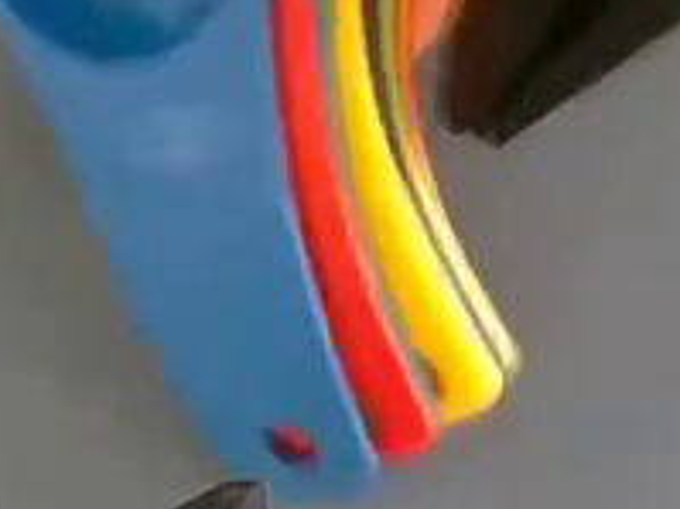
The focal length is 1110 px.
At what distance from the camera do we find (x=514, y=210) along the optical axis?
23.9 cm

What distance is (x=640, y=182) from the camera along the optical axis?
0.804 ft

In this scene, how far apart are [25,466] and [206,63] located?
0.087 metres

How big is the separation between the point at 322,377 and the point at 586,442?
0.065m

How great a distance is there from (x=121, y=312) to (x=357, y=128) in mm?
80

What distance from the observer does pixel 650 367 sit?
223 millimetres

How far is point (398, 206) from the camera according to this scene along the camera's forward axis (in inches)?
6.37

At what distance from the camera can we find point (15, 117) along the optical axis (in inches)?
9.51

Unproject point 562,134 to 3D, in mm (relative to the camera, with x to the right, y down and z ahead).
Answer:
(50, -27, 250)

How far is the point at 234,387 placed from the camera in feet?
0.618

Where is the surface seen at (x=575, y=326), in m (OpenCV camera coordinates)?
(0.049, 0.015, 0.227)

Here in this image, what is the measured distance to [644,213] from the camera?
0.791 feet

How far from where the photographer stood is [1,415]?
0.694 ft

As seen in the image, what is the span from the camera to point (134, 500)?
20.5 centimetres

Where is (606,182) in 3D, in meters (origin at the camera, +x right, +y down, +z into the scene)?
(0.059, -0.016, 0.244)
